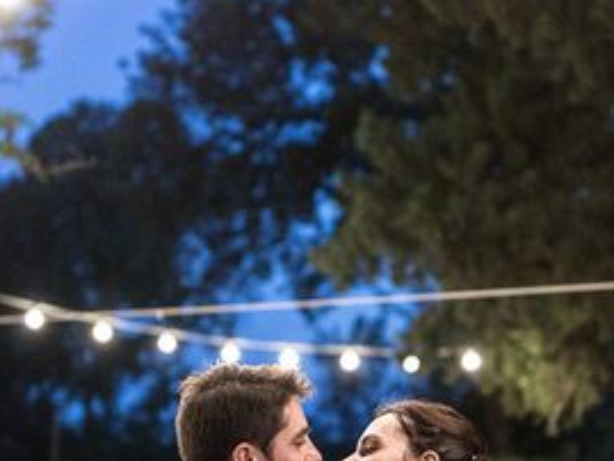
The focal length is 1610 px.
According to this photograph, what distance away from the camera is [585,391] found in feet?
47.7

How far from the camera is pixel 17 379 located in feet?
79.8

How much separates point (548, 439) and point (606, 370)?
5.00 meters

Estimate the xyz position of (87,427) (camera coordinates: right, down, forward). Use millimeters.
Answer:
(-3295, 2965, 24067)

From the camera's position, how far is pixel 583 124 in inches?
581

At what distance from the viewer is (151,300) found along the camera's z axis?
2412 centimetres

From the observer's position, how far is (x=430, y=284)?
15218 mm

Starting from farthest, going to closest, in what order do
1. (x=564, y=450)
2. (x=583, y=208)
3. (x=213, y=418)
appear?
(x=564, y=450) > (x=583, y=208) > (x=213, y=418)

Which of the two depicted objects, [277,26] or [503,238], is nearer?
[503,238]

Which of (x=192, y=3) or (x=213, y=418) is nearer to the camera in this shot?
(x=213, y=418)

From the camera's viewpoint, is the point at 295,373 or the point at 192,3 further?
the point at 192,3

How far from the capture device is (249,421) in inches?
91.7

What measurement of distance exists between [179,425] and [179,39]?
22.6 metres

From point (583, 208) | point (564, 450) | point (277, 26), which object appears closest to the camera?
point (583, 208)

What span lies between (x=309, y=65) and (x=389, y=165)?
26.1 ft

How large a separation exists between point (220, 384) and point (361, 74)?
20.0 metres

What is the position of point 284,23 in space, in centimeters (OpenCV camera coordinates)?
(-33, -298, 2363)

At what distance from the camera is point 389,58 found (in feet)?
52.2

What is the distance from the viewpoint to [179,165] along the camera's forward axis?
2408cm

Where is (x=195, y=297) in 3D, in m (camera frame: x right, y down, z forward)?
(-1.70, 1.03, 24.52)

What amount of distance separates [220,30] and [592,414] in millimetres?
8484

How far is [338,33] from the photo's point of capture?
2117cm

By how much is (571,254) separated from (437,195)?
1453mm
